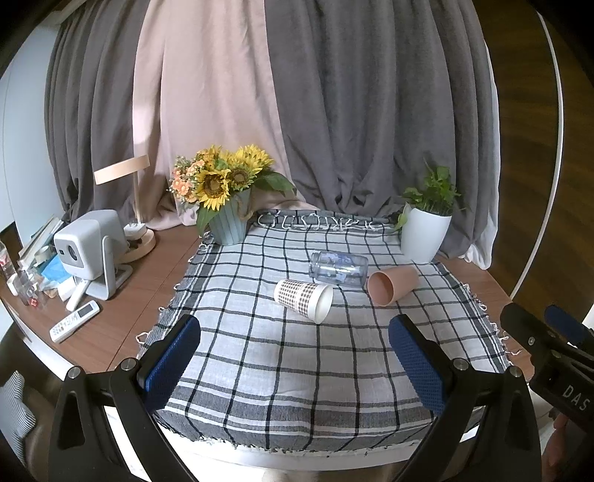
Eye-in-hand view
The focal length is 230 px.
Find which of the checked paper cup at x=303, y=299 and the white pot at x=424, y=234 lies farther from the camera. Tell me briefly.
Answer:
The white pot is farther.
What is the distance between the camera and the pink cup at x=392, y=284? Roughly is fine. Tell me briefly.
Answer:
The camera is 40 cm from the pink cup at x=392, y=284.
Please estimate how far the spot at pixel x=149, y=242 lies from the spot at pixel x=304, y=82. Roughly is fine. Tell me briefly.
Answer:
I get 64 cm.
